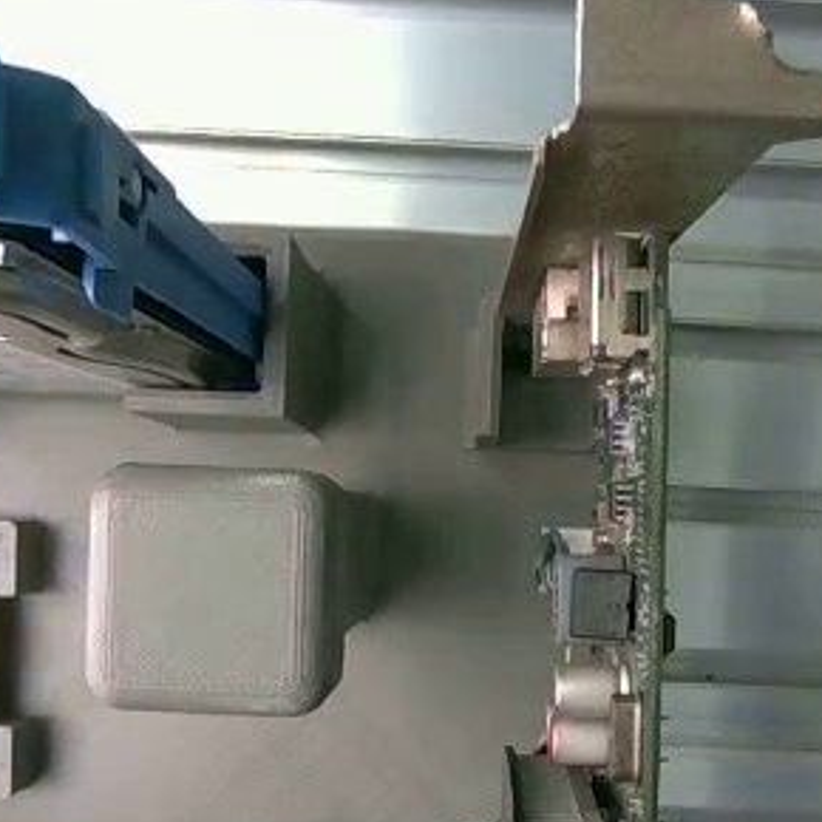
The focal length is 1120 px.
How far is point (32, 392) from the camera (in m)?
0.258
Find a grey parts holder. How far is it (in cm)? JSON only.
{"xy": [228, 579], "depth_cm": 12.8}
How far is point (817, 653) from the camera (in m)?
0.276
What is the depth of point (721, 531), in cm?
27.5
